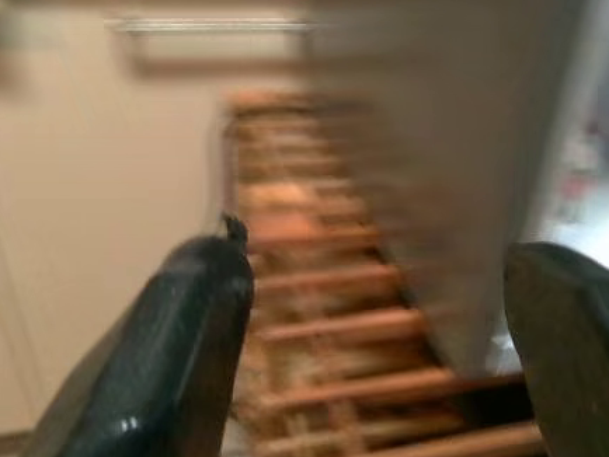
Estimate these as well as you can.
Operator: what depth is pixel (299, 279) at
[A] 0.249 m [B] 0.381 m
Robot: [B] 0.381 m
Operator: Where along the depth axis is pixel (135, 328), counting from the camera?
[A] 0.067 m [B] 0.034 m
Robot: [A] 0.067 m
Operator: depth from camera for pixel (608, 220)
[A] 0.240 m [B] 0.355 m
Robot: [B] 0.355 m
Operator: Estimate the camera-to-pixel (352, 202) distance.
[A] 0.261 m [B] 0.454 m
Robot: [B] 0.454 m
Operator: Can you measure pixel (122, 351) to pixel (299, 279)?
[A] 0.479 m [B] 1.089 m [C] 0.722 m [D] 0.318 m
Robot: [D] 0.318 m
